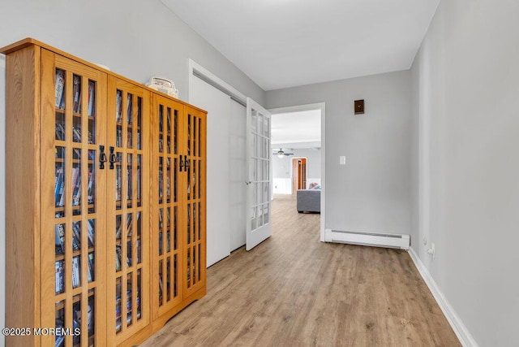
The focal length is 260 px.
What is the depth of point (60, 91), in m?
1.138
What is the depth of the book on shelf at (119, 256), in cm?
140.9
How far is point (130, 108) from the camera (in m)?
1.470
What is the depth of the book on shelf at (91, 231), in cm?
126.7
